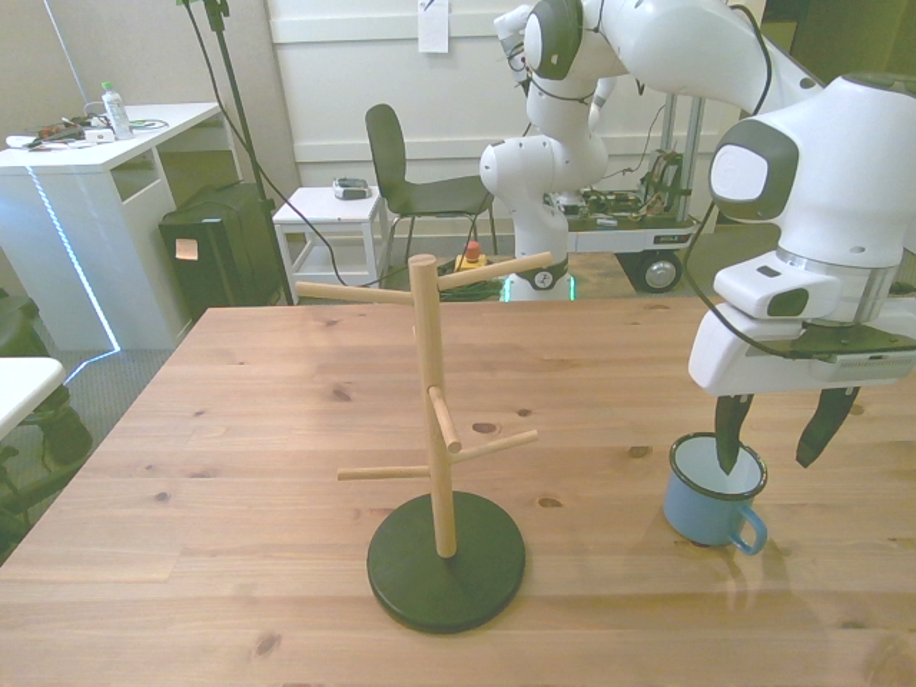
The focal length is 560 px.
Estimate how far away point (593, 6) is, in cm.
69.3
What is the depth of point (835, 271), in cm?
43.4
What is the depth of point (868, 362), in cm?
50.0
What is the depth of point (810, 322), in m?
0.471
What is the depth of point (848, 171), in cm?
41.0
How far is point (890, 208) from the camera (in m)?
0.406
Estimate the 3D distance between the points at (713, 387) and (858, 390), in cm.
15.3
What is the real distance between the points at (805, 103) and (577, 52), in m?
0.367
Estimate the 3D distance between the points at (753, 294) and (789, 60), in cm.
30.5
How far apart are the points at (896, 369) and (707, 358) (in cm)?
18.3
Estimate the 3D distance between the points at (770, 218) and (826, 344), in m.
0.120
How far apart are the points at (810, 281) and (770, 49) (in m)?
0.299
